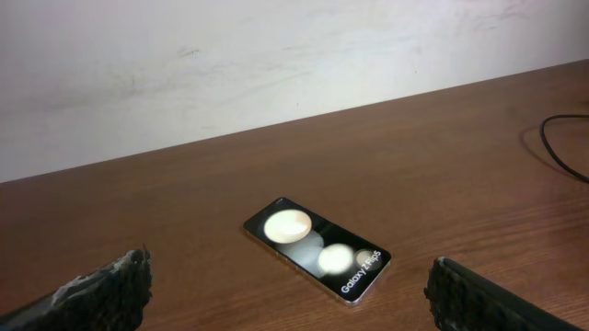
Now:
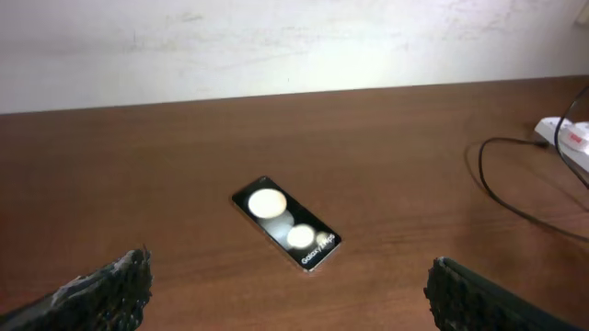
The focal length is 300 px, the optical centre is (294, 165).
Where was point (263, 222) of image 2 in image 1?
[284, 247]
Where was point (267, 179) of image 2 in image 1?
[284, 200]
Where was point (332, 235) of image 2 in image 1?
[377, 252]
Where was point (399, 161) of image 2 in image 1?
[442, 160]
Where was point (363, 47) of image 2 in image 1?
[371, 56]
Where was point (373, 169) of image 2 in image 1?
[412, 173]
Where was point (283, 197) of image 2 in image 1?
[307, 216]
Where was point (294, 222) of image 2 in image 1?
[325, 243]
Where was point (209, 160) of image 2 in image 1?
[217, 192]
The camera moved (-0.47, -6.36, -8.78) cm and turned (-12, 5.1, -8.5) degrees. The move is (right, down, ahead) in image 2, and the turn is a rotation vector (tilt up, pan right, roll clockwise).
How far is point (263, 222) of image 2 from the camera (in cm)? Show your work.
In image 1: (284, 247)
Lens distortion: small
Without the rotation = (284, 247) rotated by (12, -5.1, 8.5) degrees = (251, 179)
Shift in y = 179 - 222 = -43 px
Pixels from centre = 179 - 165 = 14 px
Depth = (focal length × move down - pixels from centre × move ahead) / shift = (300 × (-6.36) - 14 × (-8.78)) / (-43) = (-1908 - (-122.92)) / (-43) = -1785.08 / (-43) = 41.5 cm
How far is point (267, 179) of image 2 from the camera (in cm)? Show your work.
In image 1: (284, 200)
Lens distortion: small
Without the rotation = (284, 200) rotated by (12, -5.1, 8.5) degrees = (257, 133)
Shift in y = 133 - 179 = -46 px
Pixels from centre = 133 - 165 = -32 px
Depth = (focal length × move down - pixels from centre × move ahead) / shift = (300 × (-6.36) - (-32) × (-8.78)) / (-46) = (-1908 - 280.96) / (-46) = -2188.96 / (-46) = 47.6 cm
